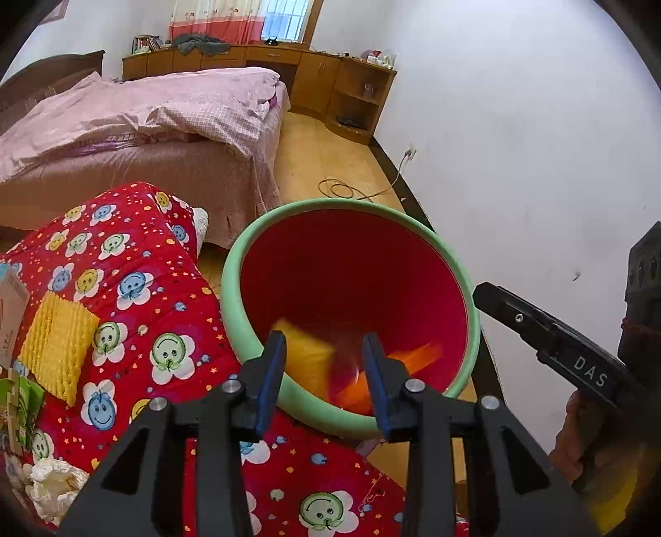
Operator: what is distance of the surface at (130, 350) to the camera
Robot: I'd estimate 0.137 m.
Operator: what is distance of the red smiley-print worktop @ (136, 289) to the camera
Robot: I'd estimate 0.168 m.
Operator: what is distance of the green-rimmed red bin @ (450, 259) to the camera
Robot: I'd estimate 0.265 m.
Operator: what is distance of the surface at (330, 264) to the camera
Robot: I'd estimate 0.326 m.
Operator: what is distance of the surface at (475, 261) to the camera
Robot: I'd estimate 0.947 m.
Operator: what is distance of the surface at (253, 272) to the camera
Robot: I'd estimate 0.220 m.
